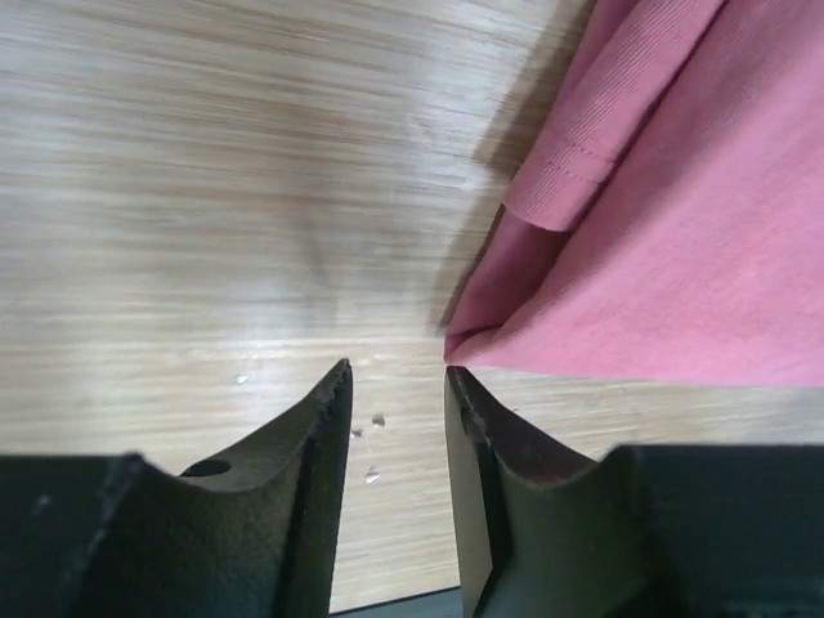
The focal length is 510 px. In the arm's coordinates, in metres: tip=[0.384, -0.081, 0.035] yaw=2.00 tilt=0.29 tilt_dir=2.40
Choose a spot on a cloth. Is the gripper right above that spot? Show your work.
Cloth: at (667, 183)
Going straight down, the gripper lands at: (383, 320)
Gap right in the picture ≈ 0.062 m
Gap up in the picture ≈ 0.057 m
Picture right, in the arm's axes = (cos(yaw), sin(yaw)) = (cos(2.00), sin(2.00)) = (-0.416, 0.909)
Picture up, in the arm's axes = (-sin(yaw), cos(yaw)) = (-0.909, -0.416)
Move = gap right × picture right + gap up × picture up = 0.062 × (-0.416, 0.909) + 0.057 × (-0.909, -0.416) = (-0.078, 0.033) m
Target = tip + move = (0.384, -0.081) + (-0.078, 0.033) = (0.306, -0.048) m
Length of the move = √((-0.078)² + 0.033²) = 0.085 m
Lined up (within 0.02 m)? 0.085 ≥ 0.02, so no
